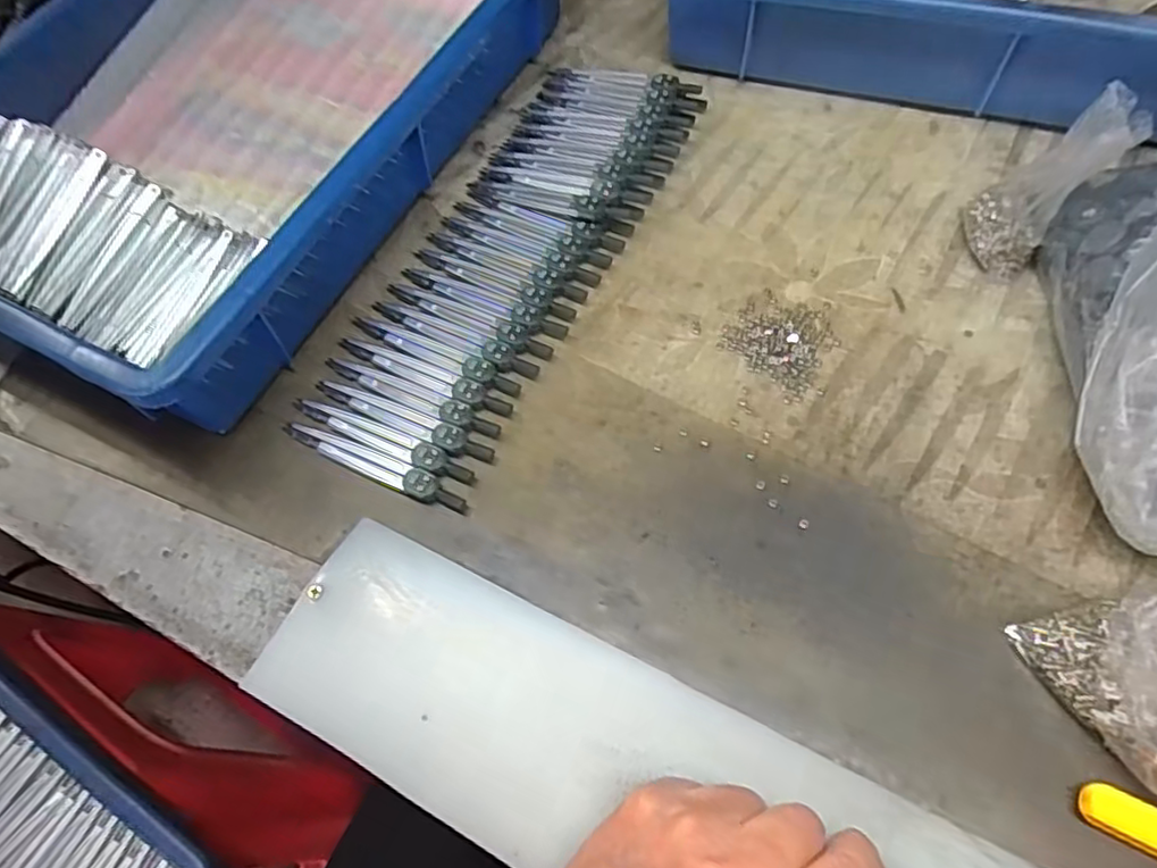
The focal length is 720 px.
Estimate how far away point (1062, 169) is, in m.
0.368
